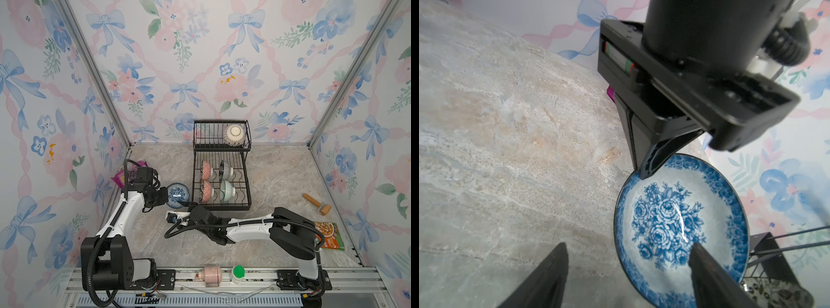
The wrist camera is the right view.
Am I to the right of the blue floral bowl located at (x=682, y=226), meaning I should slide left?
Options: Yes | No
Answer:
No
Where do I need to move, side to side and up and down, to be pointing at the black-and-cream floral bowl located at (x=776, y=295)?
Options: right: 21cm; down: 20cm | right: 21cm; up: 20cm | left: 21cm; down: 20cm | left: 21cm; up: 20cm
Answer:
right: 21cm; down: 20cm
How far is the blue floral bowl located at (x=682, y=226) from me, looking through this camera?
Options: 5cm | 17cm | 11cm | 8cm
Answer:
17cm
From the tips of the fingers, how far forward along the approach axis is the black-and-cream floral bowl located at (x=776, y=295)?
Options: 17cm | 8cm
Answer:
8cm
